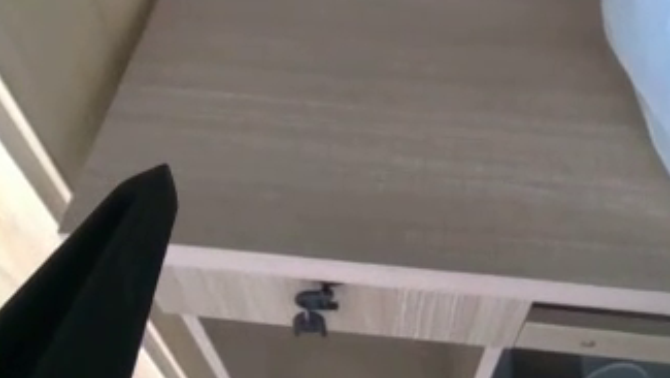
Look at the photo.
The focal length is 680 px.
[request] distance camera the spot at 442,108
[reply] ~50.4cm
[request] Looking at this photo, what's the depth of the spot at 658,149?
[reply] ~45.0cm
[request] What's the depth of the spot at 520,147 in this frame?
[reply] ~48.1cm
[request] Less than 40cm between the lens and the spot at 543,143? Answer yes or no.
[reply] No
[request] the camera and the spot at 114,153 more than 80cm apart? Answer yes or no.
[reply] No
